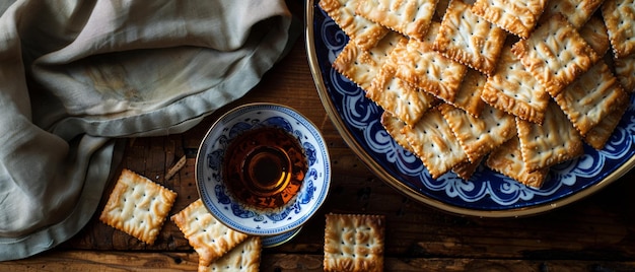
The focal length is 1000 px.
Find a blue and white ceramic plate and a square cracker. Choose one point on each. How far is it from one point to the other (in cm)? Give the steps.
Blue and white ceramic plate: at (230, 204), depth: about 78.4 cm
Square cracker: at (555, 54), depth: about 72.8 cm
Offset across the image: about 26.8 cm
Depth offset = 78.4 - 72.8 = 5.6 cm
Straight-line distance = sqrt(offset across the image^2 + depth offset^2) = sqrt(26.8^2 + 5.6^2) = 27.4 cm
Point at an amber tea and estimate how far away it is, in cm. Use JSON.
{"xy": [264, 167], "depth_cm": 81.4}
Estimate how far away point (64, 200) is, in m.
0.795
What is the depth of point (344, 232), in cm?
79.4
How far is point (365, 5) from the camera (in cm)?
74.7
